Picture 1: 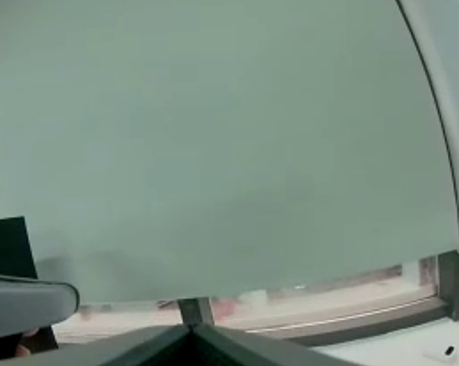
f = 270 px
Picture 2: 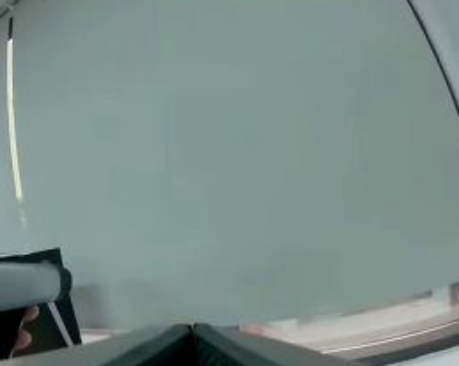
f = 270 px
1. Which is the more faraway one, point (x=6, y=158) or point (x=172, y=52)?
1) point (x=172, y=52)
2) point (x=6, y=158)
2
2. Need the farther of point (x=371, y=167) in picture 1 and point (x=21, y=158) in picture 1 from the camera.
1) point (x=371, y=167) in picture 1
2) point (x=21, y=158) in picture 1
2
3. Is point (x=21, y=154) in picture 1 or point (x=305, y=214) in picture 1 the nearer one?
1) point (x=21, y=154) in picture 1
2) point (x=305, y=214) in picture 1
2
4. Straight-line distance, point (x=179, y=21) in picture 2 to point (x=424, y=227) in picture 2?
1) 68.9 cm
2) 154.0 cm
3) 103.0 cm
3
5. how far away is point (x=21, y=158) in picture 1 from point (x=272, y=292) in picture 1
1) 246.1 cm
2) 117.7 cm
2
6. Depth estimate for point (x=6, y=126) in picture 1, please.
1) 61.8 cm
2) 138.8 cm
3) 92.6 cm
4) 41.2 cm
3
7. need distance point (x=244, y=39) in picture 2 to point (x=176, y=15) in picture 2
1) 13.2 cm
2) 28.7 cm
2
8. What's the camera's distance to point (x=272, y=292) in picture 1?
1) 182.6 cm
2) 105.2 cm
2
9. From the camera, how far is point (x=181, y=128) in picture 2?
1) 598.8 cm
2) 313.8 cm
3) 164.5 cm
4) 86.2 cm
4
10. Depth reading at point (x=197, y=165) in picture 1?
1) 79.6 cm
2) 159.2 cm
1
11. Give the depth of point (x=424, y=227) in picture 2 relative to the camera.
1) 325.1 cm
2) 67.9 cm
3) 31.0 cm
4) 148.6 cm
2
